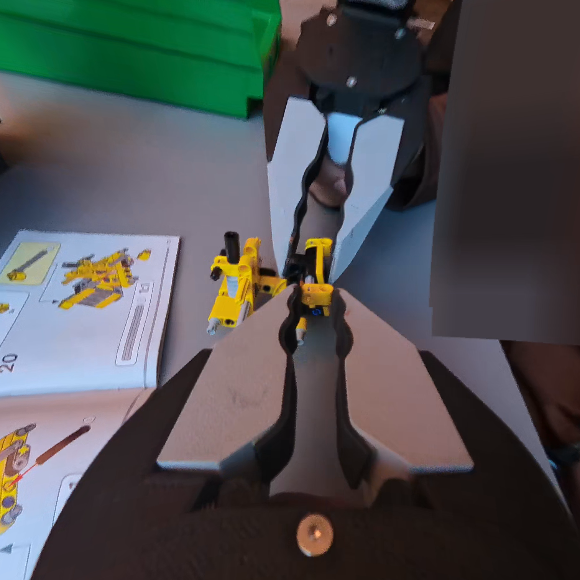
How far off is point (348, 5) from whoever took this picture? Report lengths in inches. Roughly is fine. 8 inches
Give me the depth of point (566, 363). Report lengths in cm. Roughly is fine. 23 centimeters
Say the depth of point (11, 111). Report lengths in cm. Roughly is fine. 33 centimeters
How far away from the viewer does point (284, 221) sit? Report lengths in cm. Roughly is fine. 17 centimeters
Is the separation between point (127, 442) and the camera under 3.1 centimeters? no
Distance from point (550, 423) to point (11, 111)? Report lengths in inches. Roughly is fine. 21 inches
